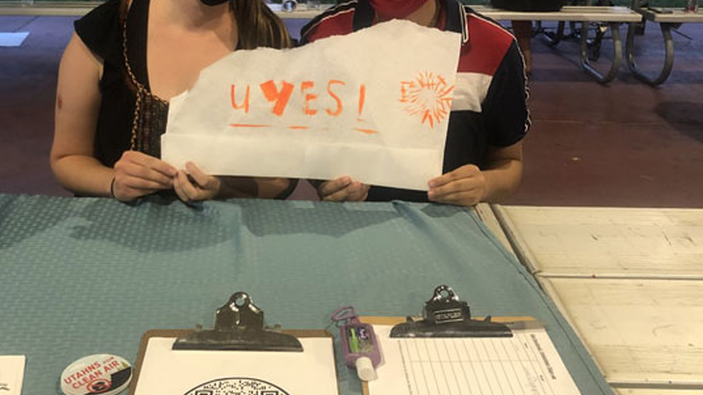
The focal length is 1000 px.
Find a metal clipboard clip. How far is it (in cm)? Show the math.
Location: (240, 331)
Endpoints: (176, 339), (299, 339)
Apparent size = 299 - 176 = 123 px
True size: about 16.2 cm
Distance from the camera = focal length * true size / apparent size = 1000 * 16.2 / 123 = 131.7 cm
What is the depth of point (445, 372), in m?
1.28
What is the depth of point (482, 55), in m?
1.78
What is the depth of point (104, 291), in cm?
144.2
